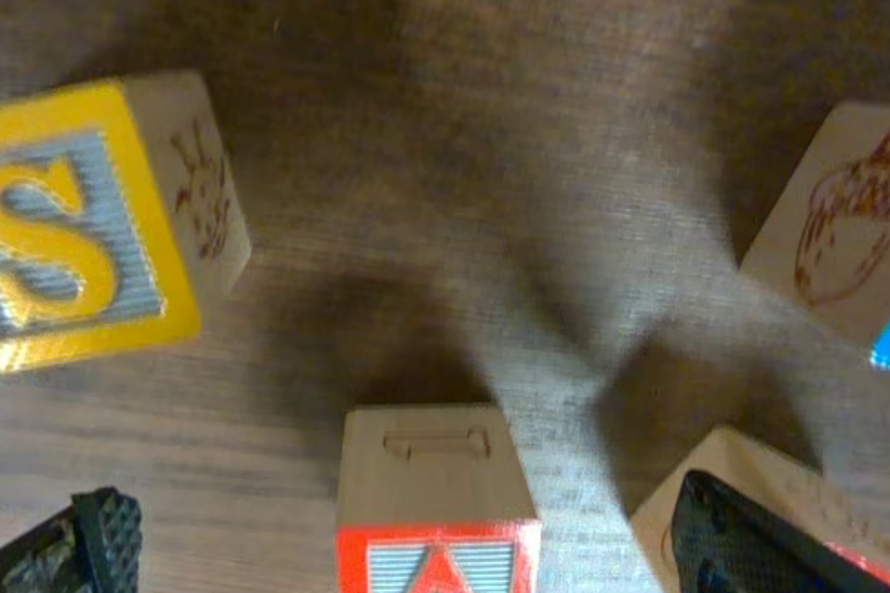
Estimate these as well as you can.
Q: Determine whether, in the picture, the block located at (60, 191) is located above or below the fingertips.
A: Above.
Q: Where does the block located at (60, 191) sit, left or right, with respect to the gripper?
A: Left.
